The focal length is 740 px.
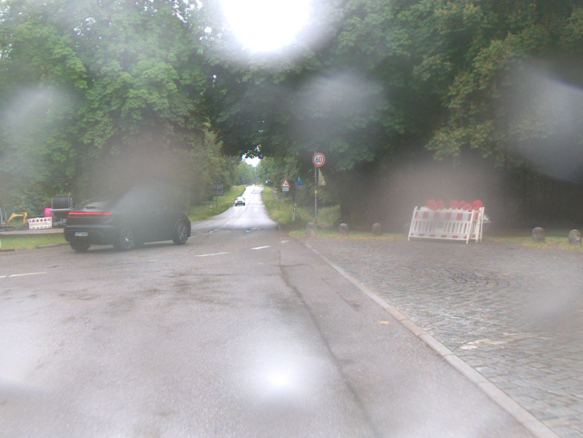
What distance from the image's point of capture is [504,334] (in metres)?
8.02

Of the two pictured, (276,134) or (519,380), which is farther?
(276,134)

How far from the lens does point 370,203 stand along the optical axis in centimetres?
5365

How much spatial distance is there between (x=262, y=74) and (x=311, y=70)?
322 centimetres

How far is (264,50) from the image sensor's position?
33538 millimetres

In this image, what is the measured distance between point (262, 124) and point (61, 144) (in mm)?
9690

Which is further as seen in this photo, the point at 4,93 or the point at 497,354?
the point at 4,93

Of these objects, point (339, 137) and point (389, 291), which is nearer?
point (389, 291)

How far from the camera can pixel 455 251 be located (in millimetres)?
20006

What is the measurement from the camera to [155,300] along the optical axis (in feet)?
36.4

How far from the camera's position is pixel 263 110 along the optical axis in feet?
119

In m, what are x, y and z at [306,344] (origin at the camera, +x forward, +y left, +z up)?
(7.58, -0.15, -1.21)

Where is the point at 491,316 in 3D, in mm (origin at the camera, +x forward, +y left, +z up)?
(9265, -2466, -1148)

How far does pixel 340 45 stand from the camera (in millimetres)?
33258

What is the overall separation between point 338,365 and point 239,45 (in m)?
30.3

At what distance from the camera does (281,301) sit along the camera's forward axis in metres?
10.7

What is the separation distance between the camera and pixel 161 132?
42.2 m

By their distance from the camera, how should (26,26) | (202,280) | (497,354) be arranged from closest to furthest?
(497,354) < (202,280) < (26,26)

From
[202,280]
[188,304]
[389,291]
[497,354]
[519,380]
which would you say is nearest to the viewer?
[519,380]

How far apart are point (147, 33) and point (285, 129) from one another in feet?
26.8

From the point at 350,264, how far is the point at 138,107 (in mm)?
18994

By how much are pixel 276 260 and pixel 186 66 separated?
20.9 m

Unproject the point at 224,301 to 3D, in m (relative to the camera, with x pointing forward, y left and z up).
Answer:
(10.62, 0.96, -1.12)
